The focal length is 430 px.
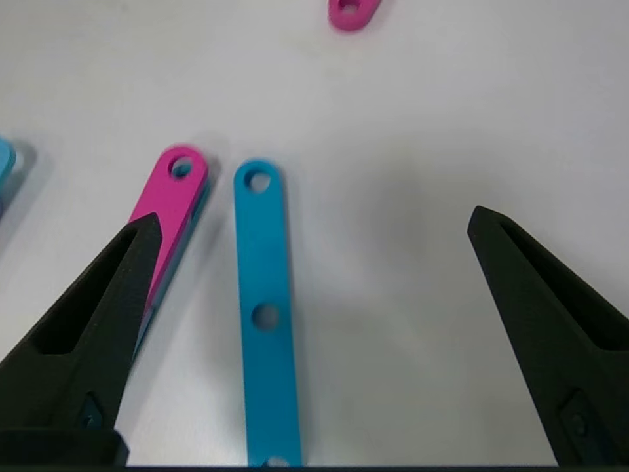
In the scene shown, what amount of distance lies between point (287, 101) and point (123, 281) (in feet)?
0.35

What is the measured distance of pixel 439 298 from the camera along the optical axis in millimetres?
153

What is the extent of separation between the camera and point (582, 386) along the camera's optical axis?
83mm

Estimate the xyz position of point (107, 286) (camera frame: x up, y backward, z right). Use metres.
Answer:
(-0.011, -0.094, -0.047)

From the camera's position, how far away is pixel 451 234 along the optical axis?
0.16 metres

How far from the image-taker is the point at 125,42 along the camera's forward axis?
7.19 inches

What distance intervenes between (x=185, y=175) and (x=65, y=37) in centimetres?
9.3

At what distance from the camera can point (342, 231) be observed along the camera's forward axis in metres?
0.16

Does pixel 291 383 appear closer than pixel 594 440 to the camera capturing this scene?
No

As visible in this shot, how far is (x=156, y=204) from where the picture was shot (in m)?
0.15

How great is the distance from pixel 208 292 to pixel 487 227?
96 millimetres

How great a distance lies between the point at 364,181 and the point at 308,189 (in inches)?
0.85

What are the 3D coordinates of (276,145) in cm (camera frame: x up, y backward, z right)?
(3.6, -16.9, -1.5)

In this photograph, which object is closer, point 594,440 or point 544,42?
point 594,440

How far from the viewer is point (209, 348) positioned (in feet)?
0.49

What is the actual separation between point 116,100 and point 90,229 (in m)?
0.06

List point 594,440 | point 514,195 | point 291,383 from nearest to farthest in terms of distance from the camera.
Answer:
1. point 594,440
2. point 291,383
3. point 514,195

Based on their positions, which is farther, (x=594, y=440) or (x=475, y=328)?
(x=475, y=328)

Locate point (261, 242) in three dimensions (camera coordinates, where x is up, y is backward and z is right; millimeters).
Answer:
(-2, -153, -20)

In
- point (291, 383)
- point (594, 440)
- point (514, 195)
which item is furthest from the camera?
point (514, 195)

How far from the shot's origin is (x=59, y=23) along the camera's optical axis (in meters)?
0.19

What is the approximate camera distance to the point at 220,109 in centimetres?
17.3

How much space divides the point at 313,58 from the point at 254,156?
0.05 m
